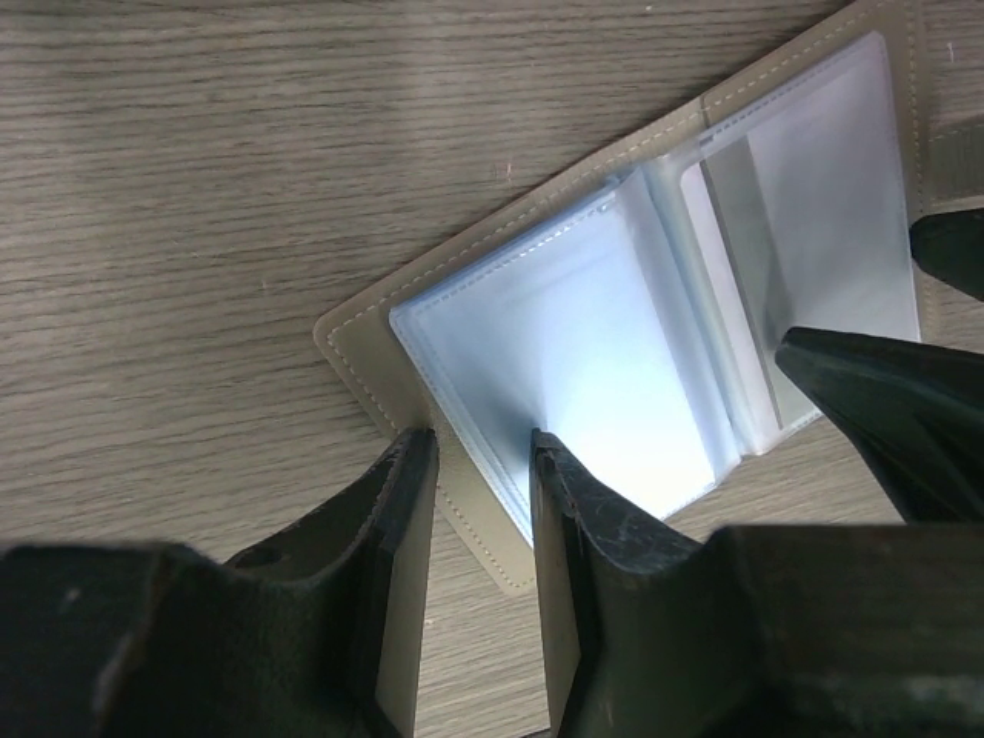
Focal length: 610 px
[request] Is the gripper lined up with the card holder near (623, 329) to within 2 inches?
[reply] yes
